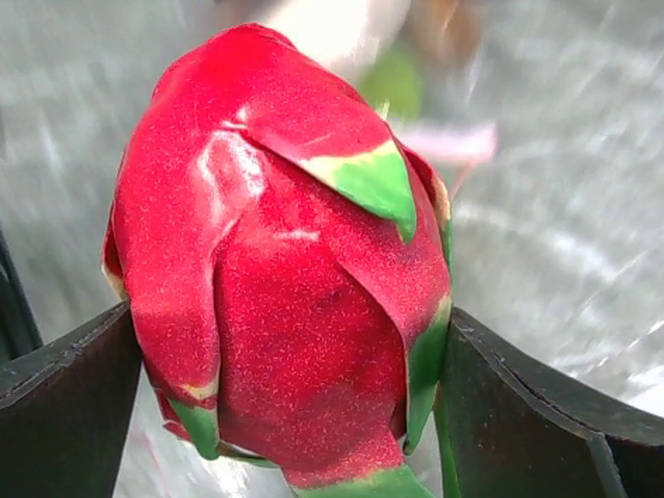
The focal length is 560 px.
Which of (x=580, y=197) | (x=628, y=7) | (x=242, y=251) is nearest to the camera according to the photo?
(x=242, y=251)

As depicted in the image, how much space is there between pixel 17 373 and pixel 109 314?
0.038 m

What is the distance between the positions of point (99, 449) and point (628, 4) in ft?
1.417

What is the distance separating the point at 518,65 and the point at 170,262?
1.103ft

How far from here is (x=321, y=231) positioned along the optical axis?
10.8cm

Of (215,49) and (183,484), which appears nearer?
(215,49)

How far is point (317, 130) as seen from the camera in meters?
0.113

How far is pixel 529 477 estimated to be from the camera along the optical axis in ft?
0.259

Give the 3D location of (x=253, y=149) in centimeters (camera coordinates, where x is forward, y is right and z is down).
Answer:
(10.9, -1.6, -2.0)

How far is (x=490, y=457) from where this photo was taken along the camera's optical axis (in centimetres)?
9.6

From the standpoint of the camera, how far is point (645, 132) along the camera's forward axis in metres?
0.353

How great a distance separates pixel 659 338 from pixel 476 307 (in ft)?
0.323

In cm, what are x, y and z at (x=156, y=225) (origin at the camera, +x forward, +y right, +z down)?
(11.2, -3.6, -0.5)

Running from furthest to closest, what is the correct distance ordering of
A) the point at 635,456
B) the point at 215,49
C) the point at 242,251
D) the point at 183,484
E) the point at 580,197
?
the point at 580,197
the point at 183,484
the point at 215,49
the point at 242,251
the point at 635,456

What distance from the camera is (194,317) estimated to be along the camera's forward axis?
108mm

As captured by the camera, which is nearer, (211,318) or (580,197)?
(211,318)

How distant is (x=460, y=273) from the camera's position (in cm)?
33.0

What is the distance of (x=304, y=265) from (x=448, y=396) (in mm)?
47

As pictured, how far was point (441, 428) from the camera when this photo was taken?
0.433 feet

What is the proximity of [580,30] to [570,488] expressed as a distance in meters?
0.391

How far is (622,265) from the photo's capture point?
0.324m

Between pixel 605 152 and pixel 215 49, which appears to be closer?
pixel 215 49

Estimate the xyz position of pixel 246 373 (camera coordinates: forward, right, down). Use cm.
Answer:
(11.4, -1.8, 2.6)
